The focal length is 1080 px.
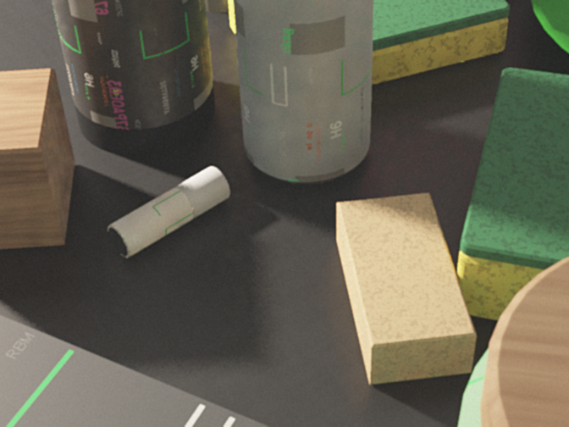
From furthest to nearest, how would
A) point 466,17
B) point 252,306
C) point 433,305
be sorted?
point 466,17
point 252,306
point 433,305

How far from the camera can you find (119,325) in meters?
0.394

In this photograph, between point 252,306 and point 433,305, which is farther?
point 252,306

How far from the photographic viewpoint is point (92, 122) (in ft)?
1.504

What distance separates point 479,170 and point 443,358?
7.3 cm

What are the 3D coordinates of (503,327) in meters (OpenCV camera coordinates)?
(0.042, 0.022, 0.210)

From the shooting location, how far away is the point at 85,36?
0.424 m

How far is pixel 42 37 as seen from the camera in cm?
53.1

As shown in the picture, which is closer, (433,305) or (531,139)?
(433,305)

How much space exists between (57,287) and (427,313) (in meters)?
0.141

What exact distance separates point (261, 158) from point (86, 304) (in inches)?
3.69

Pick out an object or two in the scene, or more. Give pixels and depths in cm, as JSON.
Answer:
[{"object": "box", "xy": [404, 290], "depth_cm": 37.4}, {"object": "battery", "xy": [168, 212], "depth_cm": 41.9}]

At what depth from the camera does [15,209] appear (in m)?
0.409

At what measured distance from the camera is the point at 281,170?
1.439 feet

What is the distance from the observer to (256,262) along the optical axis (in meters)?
0.415

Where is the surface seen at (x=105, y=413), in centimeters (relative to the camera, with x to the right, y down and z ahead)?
(-5.9, 6.5, 35.4)

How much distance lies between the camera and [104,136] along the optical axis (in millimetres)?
460

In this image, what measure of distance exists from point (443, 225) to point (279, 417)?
11.0cm
